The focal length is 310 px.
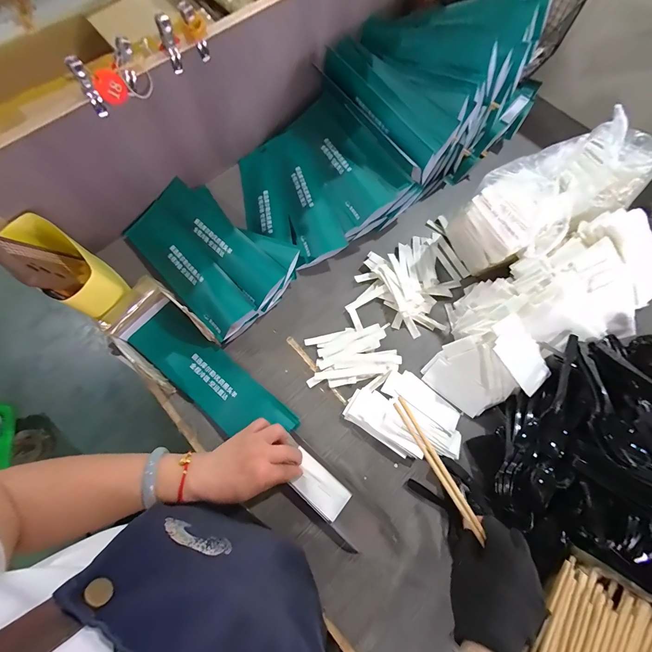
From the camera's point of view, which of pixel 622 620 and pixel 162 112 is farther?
pixel 162 112

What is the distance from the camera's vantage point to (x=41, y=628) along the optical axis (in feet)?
0.55

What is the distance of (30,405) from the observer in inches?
45.58

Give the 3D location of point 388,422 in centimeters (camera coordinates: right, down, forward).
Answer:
(8.9, 13.7, 44.1)

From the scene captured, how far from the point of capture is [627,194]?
1.455 feet

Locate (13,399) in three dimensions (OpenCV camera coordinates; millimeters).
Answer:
(-1172, 278, 1166)

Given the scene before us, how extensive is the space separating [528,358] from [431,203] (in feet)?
1.08

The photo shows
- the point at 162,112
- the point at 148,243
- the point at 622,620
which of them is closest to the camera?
the point at 622,620

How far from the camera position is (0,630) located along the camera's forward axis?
0.16 meters

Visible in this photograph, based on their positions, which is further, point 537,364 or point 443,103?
point 443,103

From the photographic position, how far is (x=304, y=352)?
49.6cm

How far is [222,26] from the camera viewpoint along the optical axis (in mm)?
418

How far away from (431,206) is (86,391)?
1292 mm

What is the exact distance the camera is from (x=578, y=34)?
56.4cm

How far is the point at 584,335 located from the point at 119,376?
128.5 cm

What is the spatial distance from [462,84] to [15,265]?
0.65 metres

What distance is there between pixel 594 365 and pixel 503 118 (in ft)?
1.50

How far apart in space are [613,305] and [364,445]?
39.8cm

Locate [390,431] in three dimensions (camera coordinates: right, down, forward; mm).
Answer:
(91, 149, 440)

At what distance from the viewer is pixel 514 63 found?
1.553 ft

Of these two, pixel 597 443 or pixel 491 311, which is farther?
pixel 491 311

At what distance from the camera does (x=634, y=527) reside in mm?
332

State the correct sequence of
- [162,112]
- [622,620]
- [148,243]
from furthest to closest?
[148,243] > [162,112] > [622,620]
